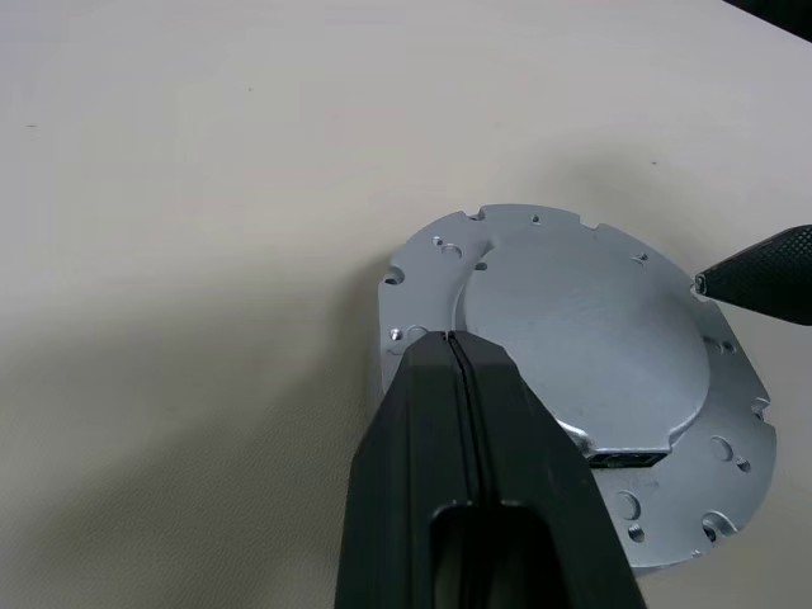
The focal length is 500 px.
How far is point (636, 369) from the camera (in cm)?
10.5
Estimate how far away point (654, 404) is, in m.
0.10
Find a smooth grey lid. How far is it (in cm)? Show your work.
Location: (576, 343)
Endpoints: (412, 237), (763, 497)
Span in pixels = √((763 - 412)² + (497 - 237)²) = 437 px
Real span ≈ 9.4 cm
Depth = focal length · real span / span in pixels = 500 · 9.4 / 437 = 10.8 cm
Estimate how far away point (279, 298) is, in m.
0.15
